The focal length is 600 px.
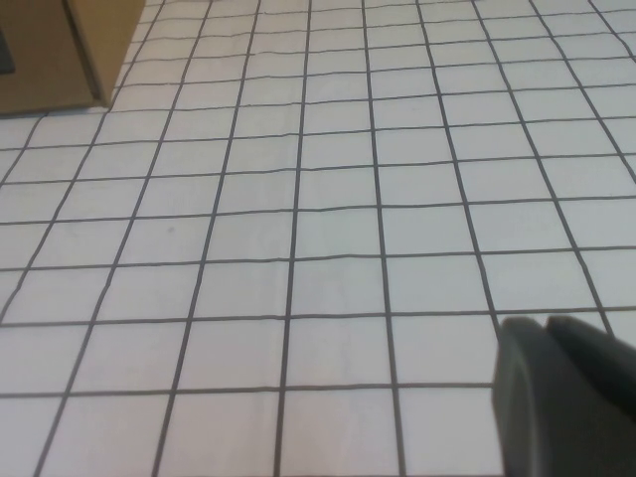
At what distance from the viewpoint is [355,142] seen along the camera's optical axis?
1.257 ft

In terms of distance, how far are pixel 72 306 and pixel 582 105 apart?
1.085 feet

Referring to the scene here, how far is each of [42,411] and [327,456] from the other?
0.409 ft

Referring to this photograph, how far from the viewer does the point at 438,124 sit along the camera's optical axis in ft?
1.276

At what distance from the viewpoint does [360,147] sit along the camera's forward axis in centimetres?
37.9

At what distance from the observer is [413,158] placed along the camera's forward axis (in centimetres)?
36.5

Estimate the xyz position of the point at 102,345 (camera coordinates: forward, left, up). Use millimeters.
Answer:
(282, 97, -47)

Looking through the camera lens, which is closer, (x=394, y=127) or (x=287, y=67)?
(x=394, y=127)

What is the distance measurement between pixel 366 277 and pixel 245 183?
0.107 metres

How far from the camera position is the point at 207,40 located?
0.510 meters

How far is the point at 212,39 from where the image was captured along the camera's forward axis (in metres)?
0.511

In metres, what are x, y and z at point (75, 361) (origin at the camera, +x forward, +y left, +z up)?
(0.277, 0.107, -0.053)

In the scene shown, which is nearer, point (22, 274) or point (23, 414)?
point (23, 414)

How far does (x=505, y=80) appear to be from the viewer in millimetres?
420

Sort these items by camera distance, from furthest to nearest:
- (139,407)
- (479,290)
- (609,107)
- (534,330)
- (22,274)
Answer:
(609,107) > (22,274) > (479,290) > (139,407) > (534,330)

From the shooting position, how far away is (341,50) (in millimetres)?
477

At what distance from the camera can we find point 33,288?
31.4 centimetres

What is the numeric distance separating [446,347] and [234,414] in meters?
0.096

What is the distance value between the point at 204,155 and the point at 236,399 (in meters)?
0.185

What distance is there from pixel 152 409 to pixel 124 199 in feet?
0.497

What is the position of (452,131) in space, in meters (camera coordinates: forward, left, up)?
(0.382, -0.090, 0.072)

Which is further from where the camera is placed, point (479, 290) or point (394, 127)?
point (394, 127)

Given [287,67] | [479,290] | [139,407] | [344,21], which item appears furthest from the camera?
[344,21]
